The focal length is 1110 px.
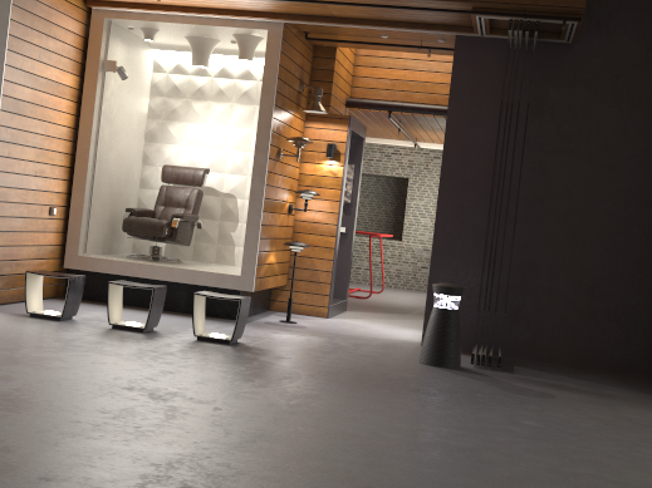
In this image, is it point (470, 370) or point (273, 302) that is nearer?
point (470, 370)

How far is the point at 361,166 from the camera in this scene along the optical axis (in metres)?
13.8

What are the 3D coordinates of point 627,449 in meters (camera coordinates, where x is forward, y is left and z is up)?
(6.51, -1.72, -1.18)

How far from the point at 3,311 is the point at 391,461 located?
526cm

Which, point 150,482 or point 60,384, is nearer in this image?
point 150,482

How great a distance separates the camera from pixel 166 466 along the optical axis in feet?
15.6

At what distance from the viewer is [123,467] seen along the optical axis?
4629 millimetres

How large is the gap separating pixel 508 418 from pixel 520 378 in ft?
7.13

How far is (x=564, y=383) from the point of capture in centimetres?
926

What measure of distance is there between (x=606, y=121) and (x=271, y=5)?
3.32m

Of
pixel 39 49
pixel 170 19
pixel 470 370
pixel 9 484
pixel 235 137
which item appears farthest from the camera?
pixel 235 137

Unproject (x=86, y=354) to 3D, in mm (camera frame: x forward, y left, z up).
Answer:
(7681, 1671, -770)

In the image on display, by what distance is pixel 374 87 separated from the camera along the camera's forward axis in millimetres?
13919

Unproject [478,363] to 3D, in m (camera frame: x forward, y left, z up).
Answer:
(9.60, -1.29, -1.01)

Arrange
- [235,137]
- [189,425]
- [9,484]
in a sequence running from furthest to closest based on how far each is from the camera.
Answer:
[235,137]
[189,425]
[9,484]

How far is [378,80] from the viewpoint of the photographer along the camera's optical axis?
548 inches

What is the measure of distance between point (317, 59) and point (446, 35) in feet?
6.57

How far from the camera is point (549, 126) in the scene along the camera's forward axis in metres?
10.7

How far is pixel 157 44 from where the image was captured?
12.7 m

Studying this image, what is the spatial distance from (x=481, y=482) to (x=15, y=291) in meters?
6.32

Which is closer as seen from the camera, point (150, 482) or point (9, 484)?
point (9, 484)

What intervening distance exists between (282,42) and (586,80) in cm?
294

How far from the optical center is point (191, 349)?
8.61m
